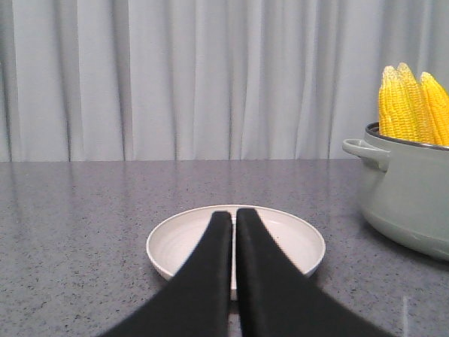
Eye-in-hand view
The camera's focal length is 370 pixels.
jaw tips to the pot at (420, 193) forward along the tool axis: 253 mm
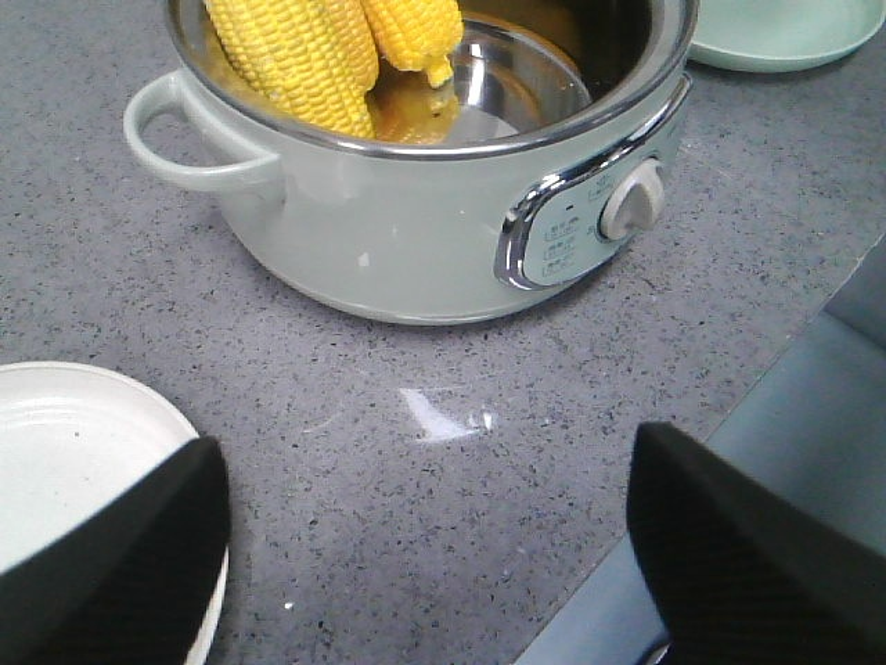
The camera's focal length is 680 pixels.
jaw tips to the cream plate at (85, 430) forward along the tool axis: 180 mm
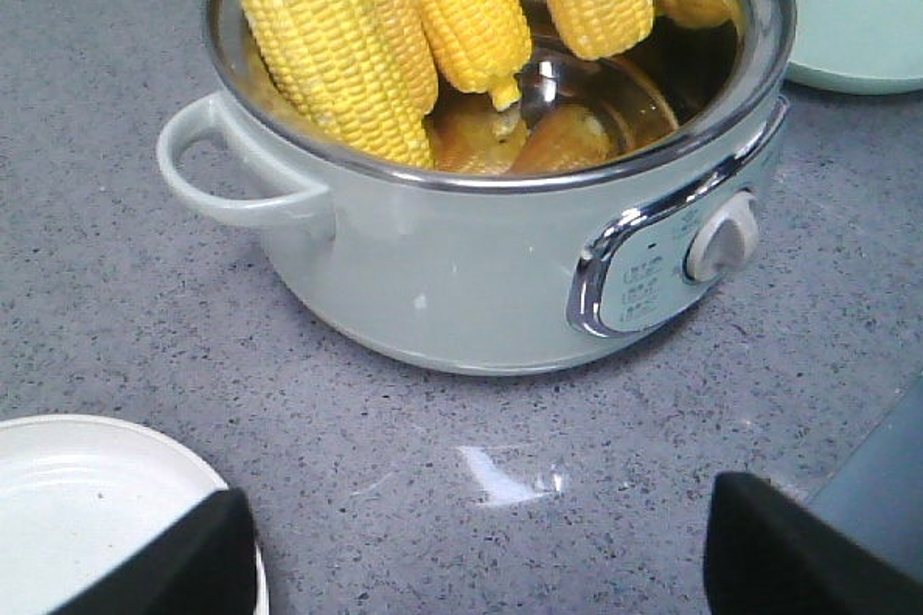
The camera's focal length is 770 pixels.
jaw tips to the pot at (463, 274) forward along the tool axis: 174 mm
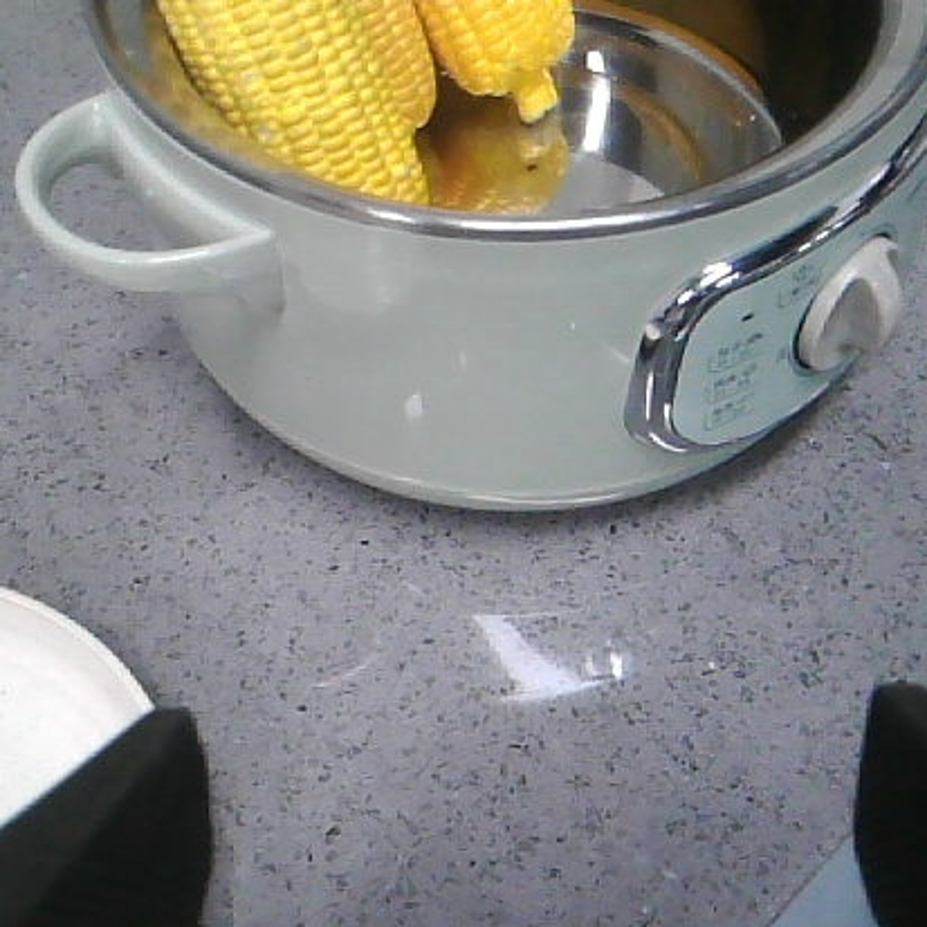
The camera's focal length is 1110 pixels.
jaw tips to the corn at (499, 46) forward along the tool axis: 275 mm
